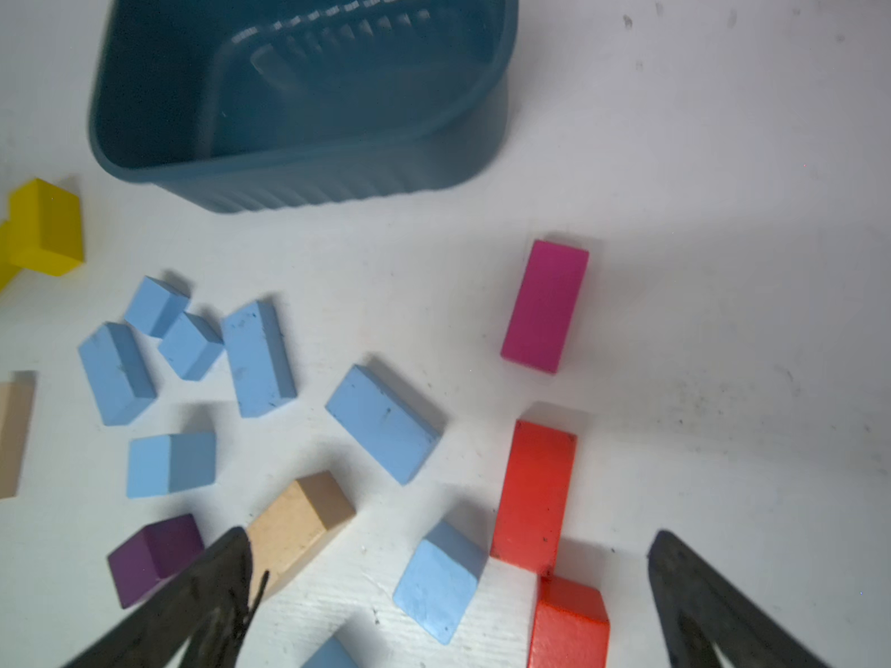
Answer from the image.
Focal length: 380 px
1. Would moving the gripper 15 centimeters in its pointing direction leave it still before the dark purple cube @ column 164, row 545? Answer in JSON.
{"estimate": false}
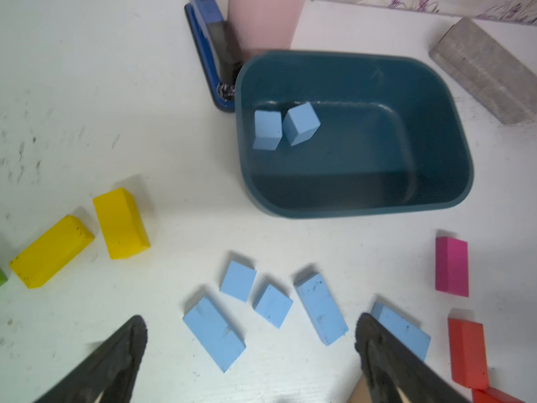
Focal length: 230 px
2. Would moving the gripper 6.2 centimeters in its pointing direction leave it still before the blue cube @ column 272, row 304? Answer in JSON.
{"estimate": true}
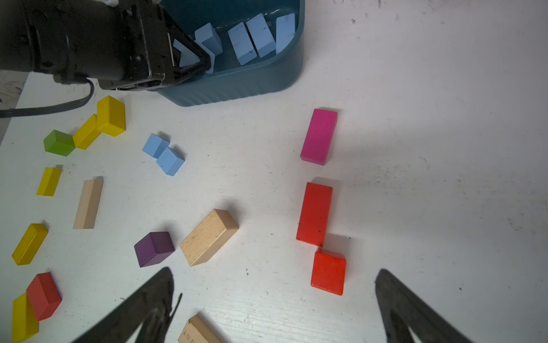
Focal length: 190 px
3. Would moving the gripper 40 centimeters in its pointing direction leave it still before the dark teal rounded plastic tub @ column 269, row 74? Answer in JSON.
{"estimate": false}
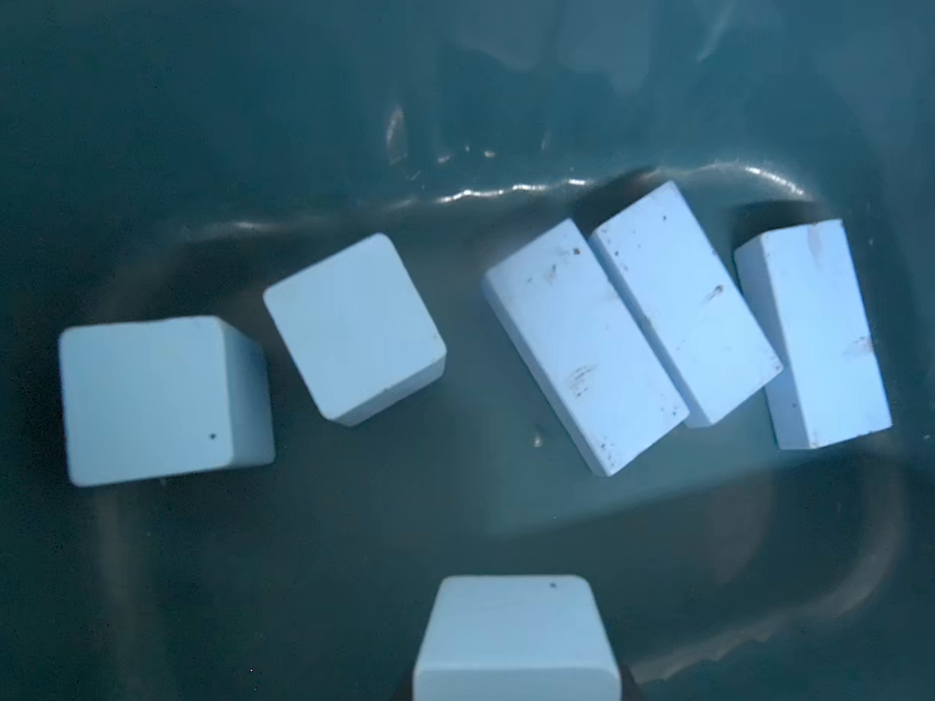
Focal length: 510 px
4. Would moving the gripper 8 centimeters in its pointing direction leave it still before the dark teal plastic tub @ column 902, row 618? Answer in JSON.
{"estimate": false}
